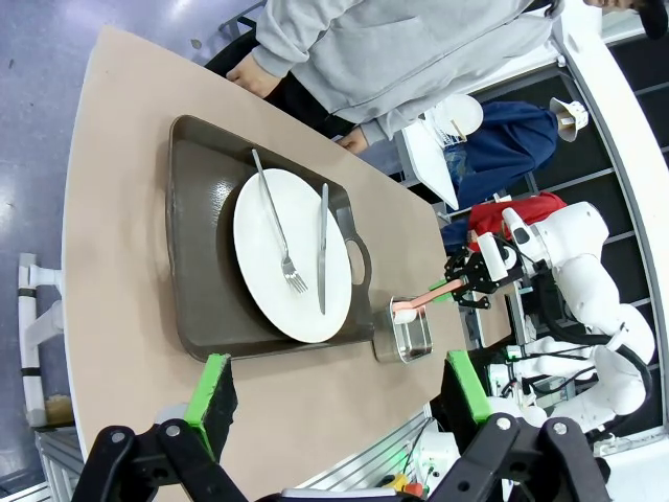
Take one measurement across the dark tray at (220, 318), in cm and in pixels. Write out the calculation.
Actual size: about 27.8 cm
Opposite edges: (258, 146), (279, 352)
Size in pixels = sqrt((279 - 258)^2 + (352 - 146)^2) = 207 px
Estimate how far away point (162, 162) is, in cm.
39.8
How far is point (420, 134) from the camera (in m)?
1.54
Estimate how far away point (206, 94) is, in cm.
48.6
